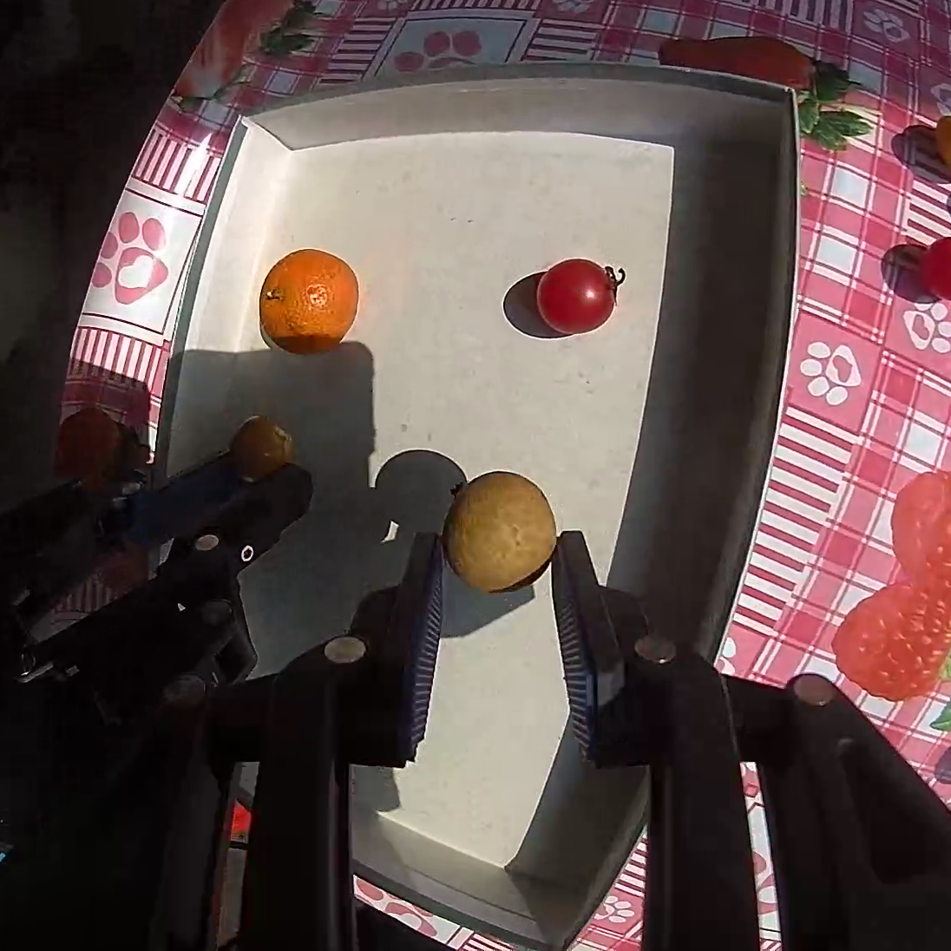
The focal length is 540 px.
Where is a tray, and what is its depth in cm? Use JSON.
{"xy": [727, 84], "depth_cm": 11.9}
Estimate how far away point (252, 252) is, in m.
0.214
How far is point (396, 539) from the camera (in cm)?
18.0
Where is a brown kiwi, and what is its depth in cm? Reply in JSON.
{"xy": [500, 530], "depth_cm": 11.0}
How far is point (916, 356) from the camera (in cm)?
12.6
